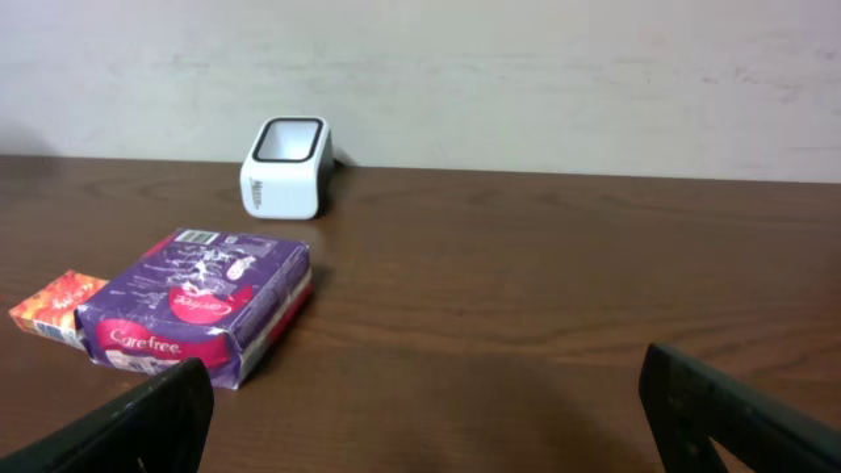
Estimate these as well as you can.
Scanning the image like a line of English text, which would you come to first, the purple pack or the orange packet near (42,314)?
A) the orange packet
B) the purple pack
A

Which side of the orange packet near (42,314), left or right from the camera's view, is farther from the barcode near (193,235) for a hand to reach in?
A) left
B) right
A

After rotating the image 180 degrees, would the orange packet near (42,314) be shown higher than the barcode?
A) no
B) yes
B

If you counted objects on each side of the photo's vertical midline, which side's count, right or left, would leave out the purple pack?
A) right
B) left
A

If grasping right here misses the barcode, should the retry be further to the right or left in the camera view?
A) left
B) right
A

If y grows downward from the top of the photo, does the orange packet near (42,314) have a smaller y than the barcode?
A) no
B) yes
A

